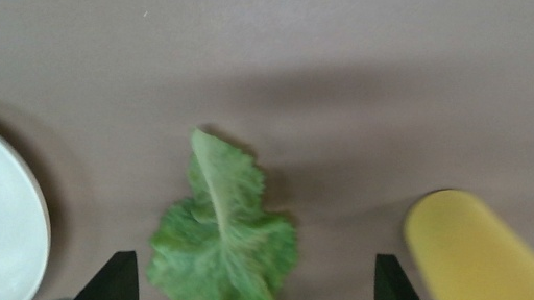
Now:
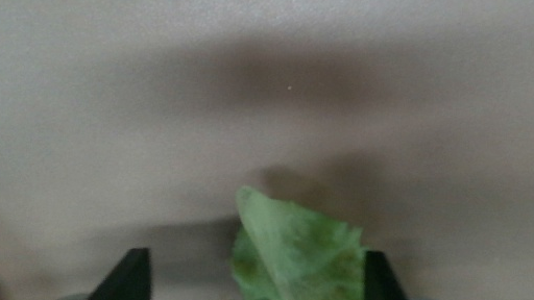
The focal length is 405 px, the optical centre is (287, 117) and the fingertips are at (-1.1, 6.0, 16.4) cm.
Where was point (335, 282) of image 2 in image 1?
[236, 182]
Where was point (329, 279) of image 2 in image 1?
[233, 179]
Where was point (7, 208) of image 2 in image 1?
[69, 137]
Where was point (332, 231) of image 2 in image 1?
[234, 154]
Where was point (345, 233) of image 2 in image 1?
[242, 155]
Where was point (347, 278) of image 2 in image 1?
[243, 180]
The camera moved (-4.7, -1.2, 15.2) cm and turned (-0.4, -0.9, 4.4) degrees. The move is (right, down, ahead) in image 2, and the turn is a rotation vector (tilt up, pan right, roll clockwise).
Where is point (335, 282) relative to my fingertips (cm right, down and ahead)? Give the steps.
Same point in image 1: (236, 182)
Lens distortion: small
With the camera's turn undone = (236, 182) rotated by (0.4, 0.9, -4.4) degrees = (248, 182)
Disparity in y = 182 − 282 = -100 px
Pixels from centre = 182 − 117 = 65 px
Depth = (focal length × move down − pixels from centre × move ahead) ÷ disparity = (405 × (-1.2) − 65 × 15.2) ÷ (-100) = (-486 − 988) ÷ (-100) = -1474 ÷ (-100) = 14.7 cm
Right of the camera = (x − centre x) × depth ÷ focal length = (335 − 287) × 14.7 ÷ 405 = 1.7 cm
Down from the camera = (y − centre y) × depth ÷ focal length = (282 − 117) × 14.7 ÷ 405 = 6.0 cm
From the fingertips = (right, down, depth) − fingertips = (1.7, 6.0, 14.7) − (-1.1, 6.0, 16.4) = (2.8, 0.0, -1.7) cm
Would the fingertips close on that exact spot? maybe
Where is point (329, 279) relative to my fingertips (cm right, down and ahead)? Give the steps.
Same point in image 1: (233, 179)
Lens distortion: small
With the camera's turn undone = (233, 179) rotated by (0.4, 0.9, -4.4) degrees = (244, 180)
Disparity in y = 180 − 279 = -99 px
Pixels from centre = 180 − 117 = 63 px
Depth = (focal length × move down − pixels from centre × move ahead) ÷ disparity = (405 × (-1.2) − 63 × 15.2) ÷ (-99) = (-486 − 957.6) ÷ (-99) = -1443.6 ÷ (-99) = 14.6 cm
Right of the camera = (x − centre x) × depth ÷ focal length = (329 − 287) × 14.6 ÷ 405 = 1.5 cm
Down from the camera = (y − centre y) × depth ÷ focal length = (279 − 117) × 14.6 ÷ 405 = 5.8 cm
From the fingertips = (right, down, depth) − fingertips = (1.5, 5.8, 14.6) − (-1.1, 6.0, 16.4) = (2.6, -0.2, -1.8) cm
Would the fingertips close on that exact spot? maybe
